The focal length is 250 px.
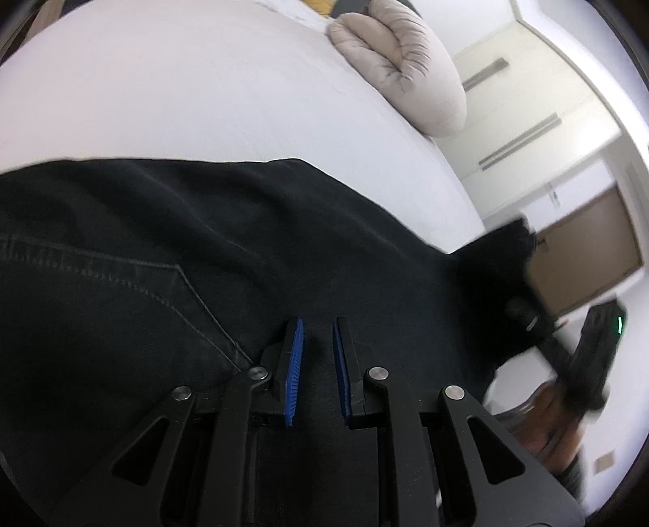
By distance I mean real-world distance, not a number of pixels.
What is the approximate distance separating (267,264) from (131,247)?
6.4cm

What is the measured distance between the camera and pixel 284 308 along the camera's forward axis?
0.117m

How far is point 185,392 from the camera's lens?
63 mm

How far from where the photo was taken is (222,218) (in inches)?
4.48

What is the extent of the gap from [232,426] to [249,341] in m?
0.050

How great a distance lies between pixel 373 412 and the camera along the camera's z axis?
0.071m

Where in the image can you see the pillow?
(406, 69)

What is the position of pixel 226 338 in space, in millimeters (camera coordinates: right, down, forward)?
(-39, 29, 96)

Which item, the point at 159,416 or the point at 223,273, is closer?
the point at 159,416

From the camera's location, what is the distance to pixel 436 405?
0.066 meters

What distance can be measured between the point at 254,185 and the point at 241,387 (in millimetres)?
102

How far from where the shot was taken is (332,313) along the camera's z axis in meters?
0.133

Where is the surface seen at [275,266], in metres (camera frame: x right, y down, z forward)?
(-0.021, -0.001, 0.121)

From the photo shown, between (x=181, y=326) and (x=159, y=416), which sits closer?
(x=159, y=416)

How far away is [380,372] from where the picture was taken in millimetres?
80

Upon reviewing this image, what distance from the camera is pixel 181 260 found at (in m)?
0.093

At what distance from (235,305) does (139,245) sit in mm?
49

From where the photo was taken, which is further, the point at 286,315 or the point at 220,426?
the point at 286,315
